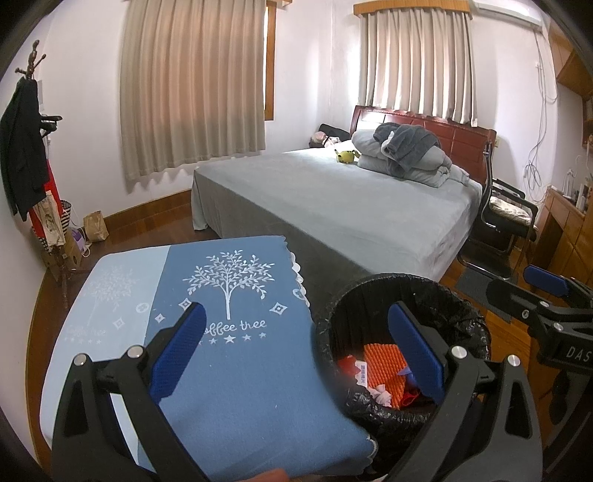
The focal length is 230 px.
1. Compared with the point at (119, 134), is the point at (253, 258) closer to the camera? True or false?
true
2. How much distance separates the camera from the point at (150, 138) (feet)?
approximately 5.2ft
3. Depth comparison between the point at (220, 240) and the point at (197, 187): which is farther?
the point at (197, 187)
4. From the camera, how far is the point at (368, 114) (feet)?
approximately 8.1ft
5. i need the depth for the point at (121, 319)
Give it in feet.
approximately 1.1ft
